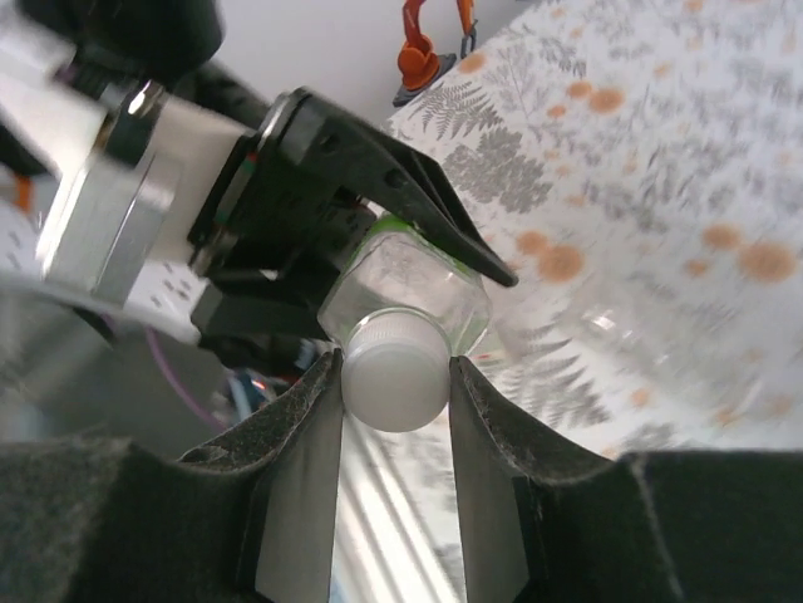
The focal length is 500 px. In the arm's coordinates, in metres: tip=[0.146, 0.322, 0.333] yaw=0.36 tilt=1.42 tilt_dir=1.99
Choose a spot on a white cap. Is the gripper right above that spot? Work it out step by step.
White cap: at (395, 372)
Going straight down, the gripper lands at: (398, 363)
Error right in the image ≈ 0.003 m
Error up in the image ≈ -0.006 m
Image right, in the arm's axes = (cos(yaw), sin(yaw)) = (cos(0.36), sin(0.36)) = (0.936, 0.352)
Image up, in the arm's axes = (-sin(yaw), cos(yaw)) = (-0.352, 0.936)
Move = error right × image right + error up × image up = 0.003 × (0.936, 0.352) + (-0.006) × (-0.352, 0.936) = (0.005, -0.005) m
Target = tip + move = (0.146, 0.322) + (0.005, -0.005) = (0.151, 0.317) m
Length of the move = √(0.005² + (-0.005)²) = 0.007 m
Lined up (within 0.02 m)? 0.007 < 0.02, so yes
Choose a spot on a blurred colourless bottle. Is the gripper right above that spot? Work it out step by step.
Blurred colourless bottle: at (654, 341)
Going straight down, the gripper lands at: (398, 363)
Error right in the image ≈ 0.104 m
Error up in the image ≈ 0.131 m
Image right, in the arm's axes = (cos(yaw), sin(yaw)) = (cos(0.36), sin(0.36)) = (0.936, 0.352)
Image up, in the arm's axes = (-sin(yaw), cos(yaw)) = (-0.352, 0.936)
Move = error right × image right + error up × image up = 0.104 × (0.936, 0.352) + 0.131 × (-0.352, 0.936) = (0.051, 0.159) m
Target = tip + move = (0.146, 0.322) + (0.051, 0.159) = (0.197, 0.481) m
Length of the move = √(0.051² + 0.159²) = 0.167 m
Lined up (within 0.02 m)? 0.167 ≥ 0.02, so no
